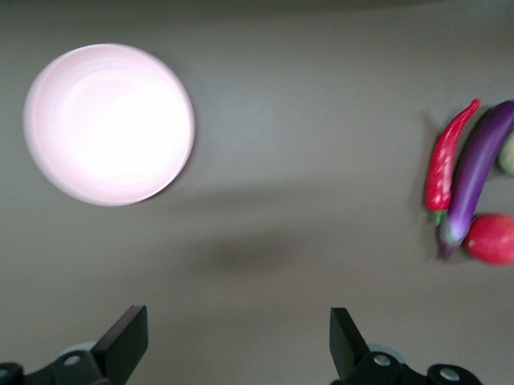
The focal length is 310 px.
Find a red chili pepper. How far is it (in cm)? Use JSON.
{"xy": [438, 188], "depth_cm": 45.2}
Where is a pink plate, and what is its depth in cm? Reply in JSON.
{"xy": [109, 122], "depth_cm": 40.6}
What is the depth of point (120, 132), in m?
0.408
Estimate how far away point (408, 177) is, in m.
0.465
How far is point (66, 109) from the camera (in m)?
0.396
